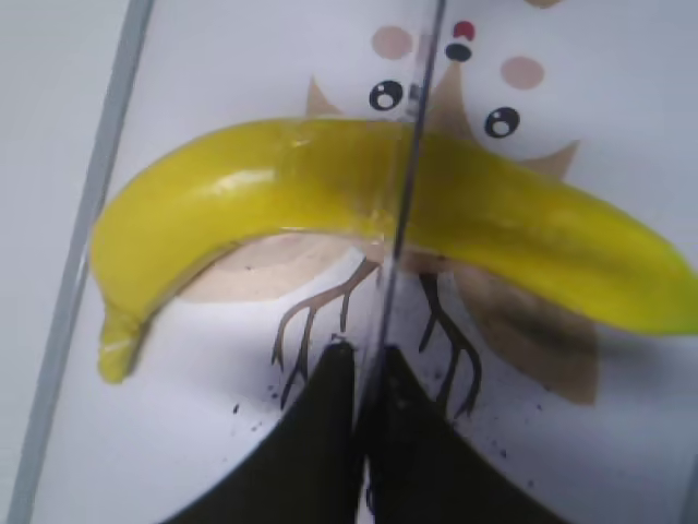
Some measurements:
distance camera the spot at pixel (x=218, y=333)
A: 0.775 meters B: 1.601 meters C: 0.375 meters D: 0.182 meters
D
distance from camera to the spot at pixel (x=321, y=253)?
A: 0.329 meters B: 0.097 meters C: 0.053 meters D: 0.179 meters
D
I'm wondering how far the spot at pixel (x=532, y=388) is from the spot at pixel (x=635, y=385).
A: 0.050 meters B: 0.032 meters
B
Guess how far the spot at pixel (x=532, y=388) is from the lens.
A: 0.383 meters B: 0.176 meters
B
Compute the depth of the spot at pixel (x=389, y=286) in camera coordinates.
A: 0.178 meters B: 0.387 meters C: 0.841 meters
A
